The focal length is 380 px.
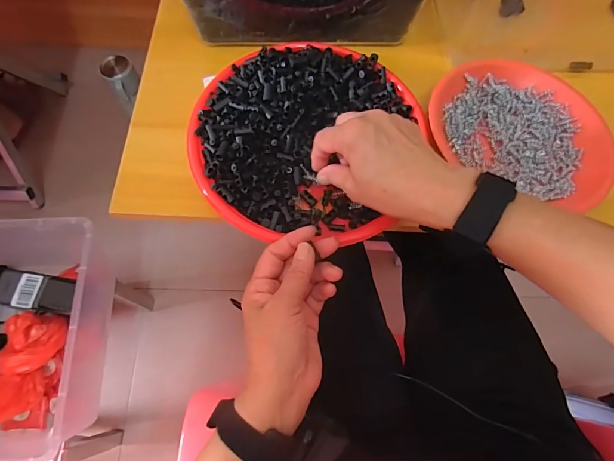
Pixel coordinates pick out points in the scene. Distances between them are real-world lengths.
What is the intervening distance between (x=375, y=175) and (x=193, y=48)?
1.055ft

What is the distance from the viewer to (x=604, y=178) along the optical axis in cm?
37.8

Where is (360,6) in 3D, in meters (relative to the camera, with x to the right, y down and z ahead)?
(0.058, -0.244, 0.414)

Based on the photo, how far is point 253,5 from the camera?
1.344 ft

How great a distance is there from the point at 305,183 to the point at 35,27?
1140mm

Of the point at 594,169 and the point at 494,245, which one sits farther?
the point at 594,169

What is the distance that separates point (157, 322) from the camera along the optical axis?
2.782ft

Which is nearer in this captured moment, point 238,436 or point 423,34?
point 238,436

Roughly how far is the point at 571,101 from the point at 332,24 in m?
0.283

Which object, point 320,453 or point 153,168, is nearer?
point 320,453

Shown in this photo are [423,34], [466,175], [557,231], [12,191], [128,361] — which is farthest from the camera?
[12,191]

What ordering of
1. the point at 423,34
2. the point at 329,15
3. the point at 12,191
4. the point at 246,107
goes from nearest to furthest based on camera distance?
the point at 246,107 < the point at 329,15 < the point at 423,34 < the point at 12,191

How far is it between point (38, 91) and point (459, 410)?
122.3cm

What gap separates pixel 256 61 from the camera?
409mm

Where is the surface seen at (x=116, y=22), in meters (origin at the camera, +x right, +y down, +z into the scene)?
(-0.506, -0.551, 1.011)

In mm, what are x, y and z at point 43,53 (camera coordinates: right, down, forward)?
(-760, -511, 1100)

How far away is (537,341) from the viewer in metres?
0.462

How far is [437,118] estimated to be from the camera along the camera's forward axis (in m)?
0.394

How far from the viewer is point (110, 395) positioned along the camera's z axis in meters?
0.760

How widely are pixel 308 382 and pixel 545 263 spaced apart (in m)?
0.181

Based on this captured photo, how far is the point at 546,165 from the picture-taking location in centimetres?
40.1

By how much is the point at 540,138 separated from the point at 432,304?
0.234 meters

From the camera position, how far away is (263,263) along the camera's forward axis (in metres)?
0.326
